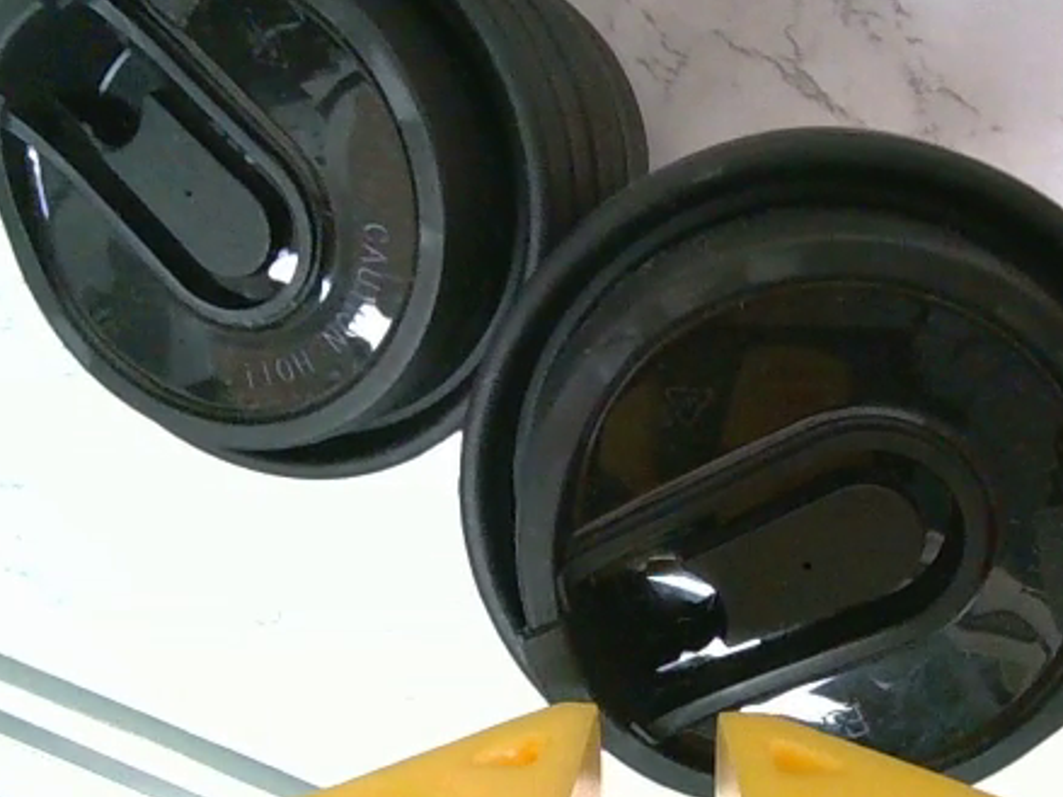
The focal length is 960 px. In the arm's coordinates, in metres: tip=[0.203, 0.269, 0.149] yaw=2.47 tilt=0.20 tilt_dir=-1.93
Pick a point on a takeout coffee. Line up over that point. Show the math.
Takeout coffee: pixel (824, 500)
Going straight down, the gripper lands at: (668, 674)
Error right in the image ≈ 0.017 m
Error up in the image ≈ 0.021 m
Image right, in the arm's axes = (cos(yaw), sin(yaw)) = (cos(2.47), sin(2.47)) = (-0.783, 0.622)
Image up, in the arm's axes = (-sin(yaw), cos(yaw)) = (-0.622, -0.783)
Move = error right * image right + error up * image up = 0.017 * (-0.783, 0.622) + 0.021 * (-0.622, -0.783) = (-0.026, -0.006) m
New position = tip + move = (0.203, 0.269) + (-0.026, -0.006) = (0.177, 0.263) m
Length of the move = sqrt((-0.026)^2 + (-0.006)^2) = 0.027 m
Lined up before the move (within 0.02 m)? 0.027 >= 0.02, so no
